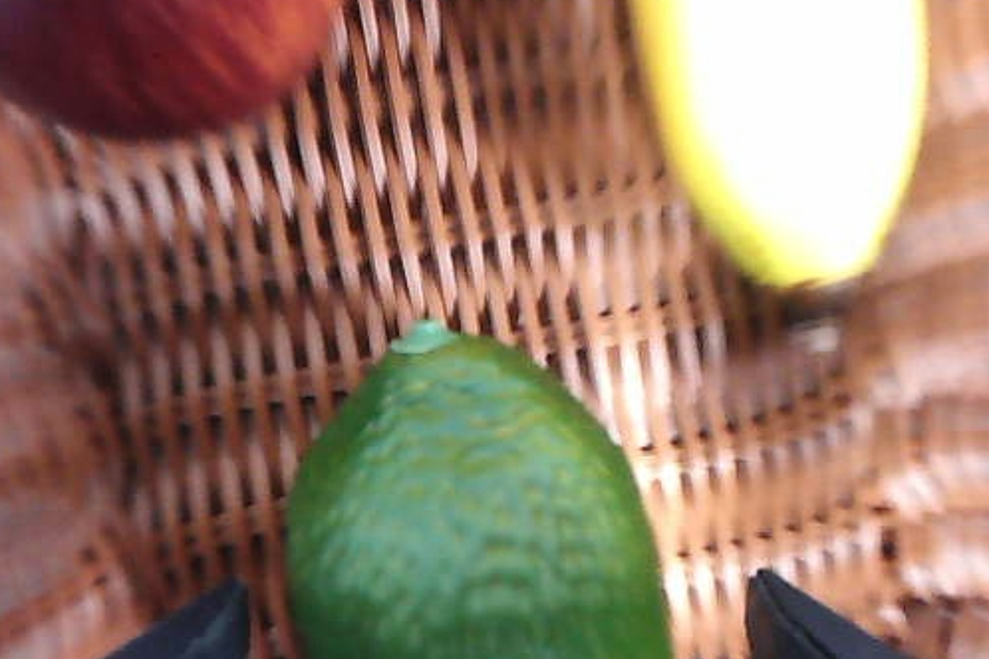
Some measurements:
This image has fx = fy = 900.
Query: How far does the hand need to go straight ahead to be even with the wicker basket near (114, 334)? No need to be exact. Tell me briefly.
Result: 4 cm in the pointing direction.
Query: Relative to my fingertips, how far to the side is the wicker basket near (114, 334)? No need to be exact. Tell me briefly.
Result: Roughly 7 cm to the left.
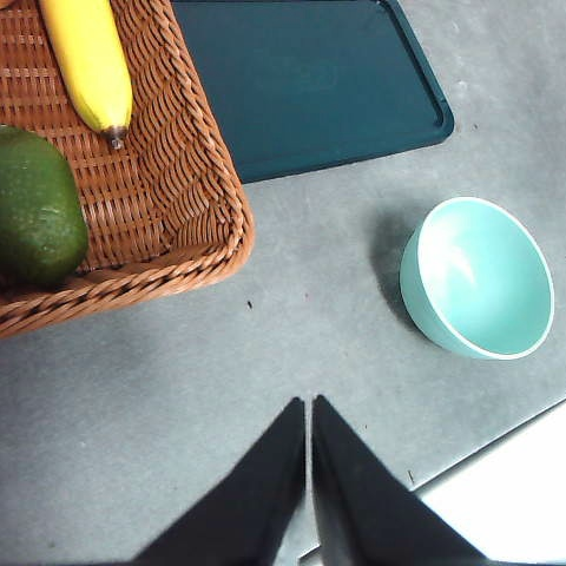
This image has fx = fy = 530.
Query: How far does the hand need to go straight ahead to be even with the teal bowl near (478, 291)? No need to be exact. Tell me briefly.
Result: 30 cm in the pointing direction.
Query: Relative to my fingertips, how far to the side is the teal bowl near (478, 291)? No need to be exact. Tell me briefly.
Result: Roughly 14 cm to the right.
